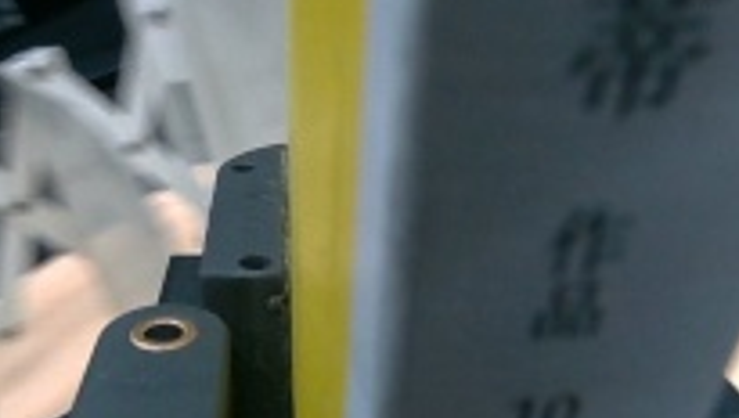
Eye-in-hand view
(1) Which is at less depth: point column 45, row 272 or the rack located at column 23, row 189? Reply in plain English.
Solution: Looks like the rack located at column 23, row 189.
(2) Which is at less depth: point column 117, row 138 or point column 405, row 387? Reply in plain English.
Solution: Looks like point column 405, row 387.
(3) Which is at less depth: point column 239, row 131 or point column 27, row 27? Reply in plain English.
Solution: Looks like point column 239, row 131.
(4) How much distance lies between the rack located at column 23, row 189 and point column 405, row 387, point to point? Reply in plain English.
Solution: Looks like 319 millimeters.
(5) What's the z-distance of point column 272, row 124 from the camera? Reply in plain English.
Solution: Approximately 343 millimeters.
